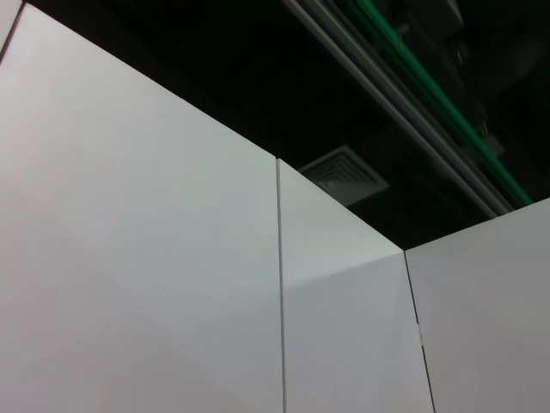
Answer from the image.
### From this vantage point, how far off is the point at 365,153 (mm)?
3453 mm

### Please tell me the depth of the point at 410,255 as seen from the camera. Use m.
1.115 m

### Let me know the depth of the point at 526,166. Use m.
4.094 m

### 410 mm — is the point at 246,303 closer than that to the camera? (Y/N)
N

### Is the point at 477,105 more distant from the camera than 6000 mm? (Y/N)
N

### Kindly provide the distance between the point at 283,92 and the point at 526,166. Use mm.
2292 mm

